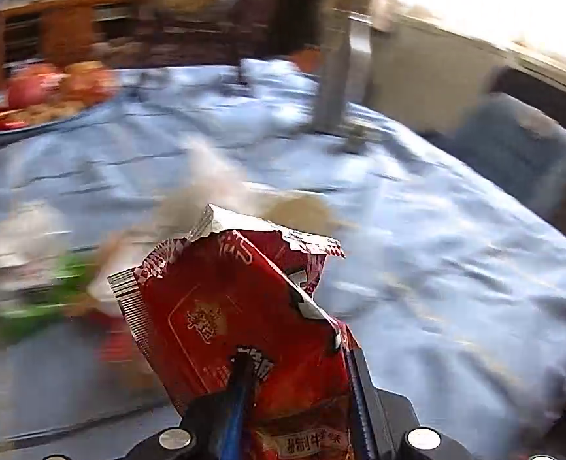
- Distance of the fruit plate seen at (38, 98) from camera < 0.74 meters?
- Yes
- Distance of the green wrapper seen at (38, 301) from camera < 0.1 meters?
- No
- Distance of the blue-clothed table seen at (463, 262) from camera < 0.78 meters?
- Yes
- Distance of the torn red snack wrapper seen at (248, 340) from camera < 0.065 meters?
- No
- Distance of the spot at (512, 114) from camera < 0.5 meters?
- No
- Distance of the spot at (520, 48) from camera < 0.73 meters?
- No
